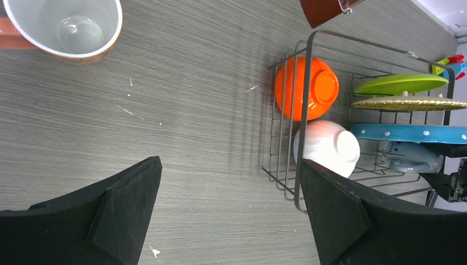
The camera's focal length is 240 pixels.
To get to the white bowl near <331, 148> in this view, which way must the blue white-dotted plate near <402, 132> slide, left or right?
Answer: left
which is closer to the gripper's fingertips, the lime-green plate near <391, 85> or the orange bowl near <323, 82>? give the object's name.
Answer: orange bowl
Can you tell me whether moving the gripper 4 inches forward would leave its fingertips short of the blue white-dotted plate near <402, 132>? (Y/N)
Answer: Y
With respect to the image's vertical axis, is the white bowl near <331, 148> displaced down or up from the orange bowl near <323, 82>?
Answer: down
